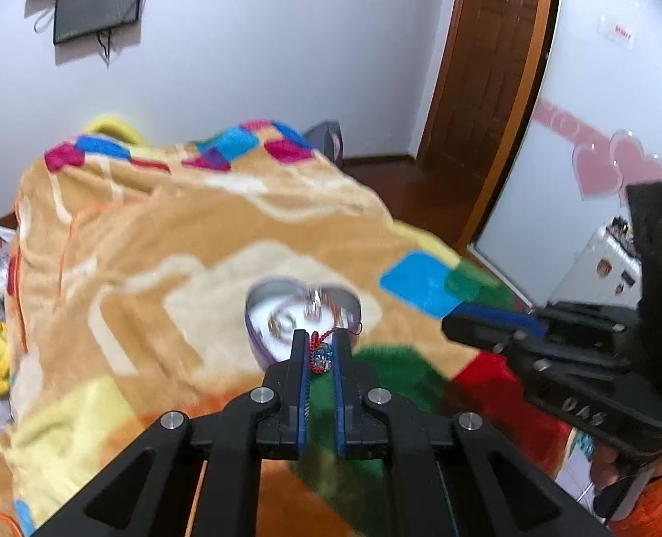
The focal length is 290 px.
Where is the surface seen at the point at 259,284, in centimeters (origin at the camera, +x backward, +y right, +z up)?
(-26.4, -6.5, -1.5)

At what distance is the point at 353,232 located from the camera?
383 mm

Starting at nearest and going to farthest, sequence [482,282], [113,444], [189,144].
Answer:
[113,444] < [482,282] < [189,144]

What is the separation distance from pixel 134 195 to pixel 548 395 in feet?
1.92

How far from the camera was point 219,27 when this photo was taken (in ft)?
3.04

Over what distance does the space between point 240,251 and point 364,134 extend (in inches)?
71.14

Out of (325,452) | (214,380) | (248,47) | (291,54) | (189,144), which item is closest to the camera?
(325,452)

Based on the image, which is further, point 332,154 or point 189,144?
point 332,154

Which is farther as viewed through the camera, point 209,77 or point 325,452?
point 209,77

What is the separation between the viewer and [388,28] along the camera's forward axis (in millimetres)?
1333

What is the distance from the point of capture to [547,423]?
195 mm

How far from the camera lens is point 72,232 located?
351 mm

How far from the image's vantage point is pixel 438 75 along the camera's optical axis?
167.6cm

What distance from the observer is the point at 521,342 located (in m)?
0.12

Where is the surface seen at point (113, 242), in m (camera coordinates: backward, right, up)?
(-0.298, -0.276, 0.032)

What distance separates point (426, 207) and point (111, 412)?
6.051 feet

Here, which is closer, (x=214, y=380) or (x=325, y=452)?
(x=325, y=452)

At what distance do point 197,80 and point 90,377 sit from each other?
138.0 centimetres

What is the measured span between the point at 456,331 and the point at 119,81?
1.48 meters

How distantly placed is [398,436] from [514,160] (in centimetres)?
126.3

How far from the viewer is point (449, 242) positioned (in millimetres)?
1510

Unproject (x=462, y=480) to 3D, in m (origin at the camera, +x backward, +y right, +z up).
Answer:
(-0.052, 0.032, -0.051)

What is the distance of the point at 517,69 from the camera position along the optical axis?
1.17 metres
